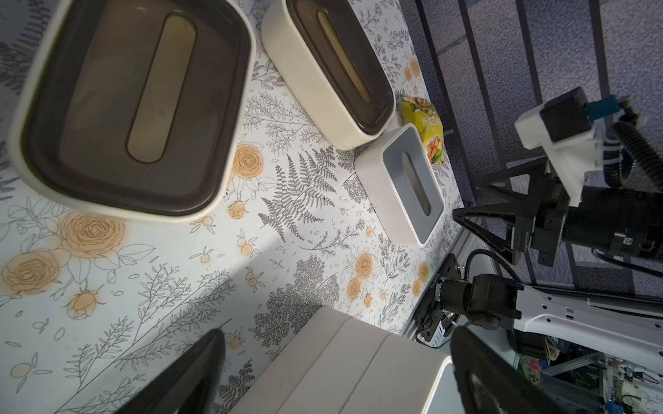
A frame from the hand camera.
the surface at <429, 360> depth (from camera):
19.5 centimeters
depth reading for the surface at <401, 250>:
45.8 centimeters
dist the surface at <526, 127> to the surface at <567, 103>:
3.0 centimeters
the surface at <221, 140> depth (from camera):
19.8 centimeters
line length the surface at <500, 169> to the surface at <401, 250>:
37.5 centimeters
camera range to the surface at <279, 300>:
29.0 centimeters
